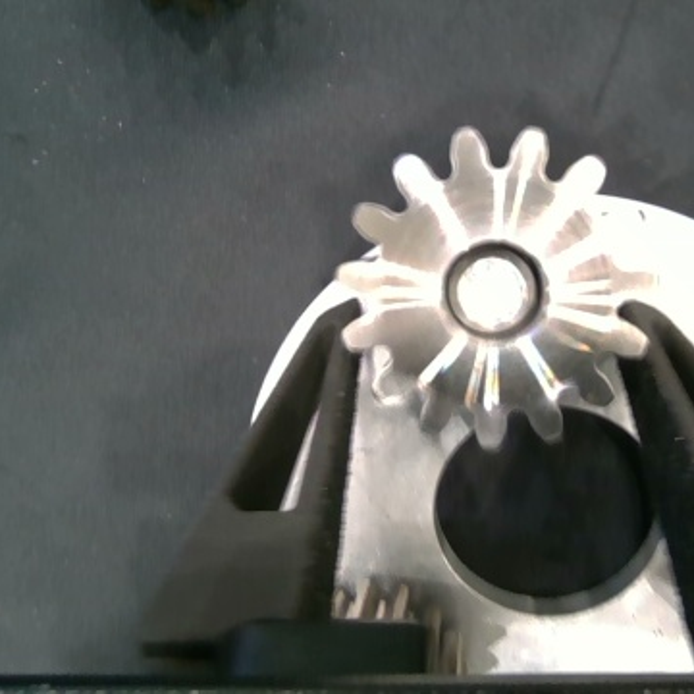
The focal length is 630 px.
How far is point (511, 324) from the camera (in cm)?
10.1
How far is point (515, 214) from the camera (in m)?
0.099
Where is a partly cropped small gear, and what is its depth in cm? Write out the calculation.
Position in the image: (494, 288)
Edges: (441, 180), (558, 438)
Span in pixels = √((558 - 441)² + (438 - 180)²) = 283 px
Actual span ≈ 4.6 cm
Distance = focal length × actual span / span in pixels = 630 × 4.6 / 283 = 10.2 cm
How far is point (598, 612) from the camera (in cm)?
13.7
